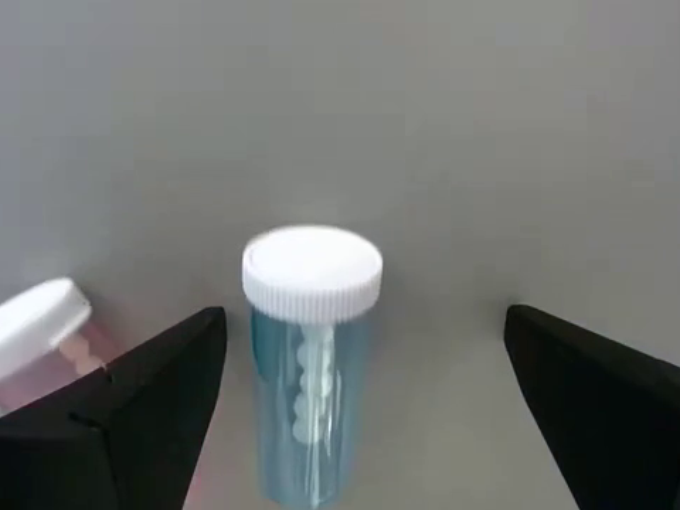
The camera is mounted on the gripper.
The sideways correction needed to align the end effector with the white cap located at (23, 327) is 2.8 inches left.
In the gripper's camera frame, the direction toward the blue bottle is up.
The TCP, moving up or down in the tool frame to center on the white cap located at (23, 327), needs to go 0.4 inches up.
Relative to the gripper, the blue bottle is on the left.
